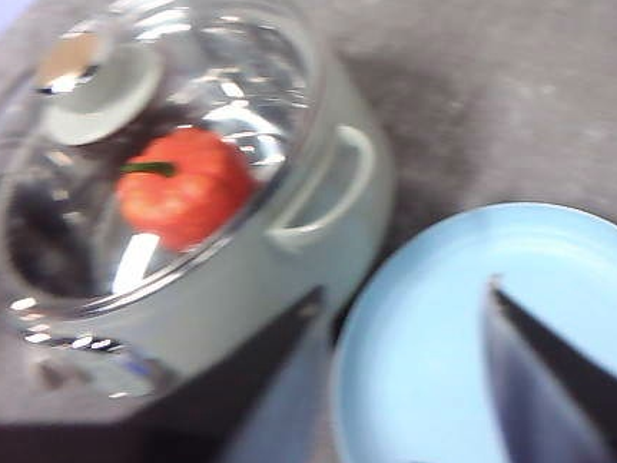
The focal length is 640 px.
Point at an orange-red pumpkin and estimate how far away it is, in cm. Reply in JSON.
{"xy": [182, 185], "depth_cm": 39.0}
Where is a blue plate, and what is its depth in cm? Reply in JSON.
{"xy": [589, 291], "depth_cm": 37.3}
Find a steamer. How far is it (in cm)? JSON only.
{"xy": [294, 237], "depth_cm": 31.9}
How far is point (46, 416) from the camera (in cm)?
45.5
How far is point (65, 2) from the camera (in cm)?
79.1
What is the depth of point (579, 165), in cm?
42.6
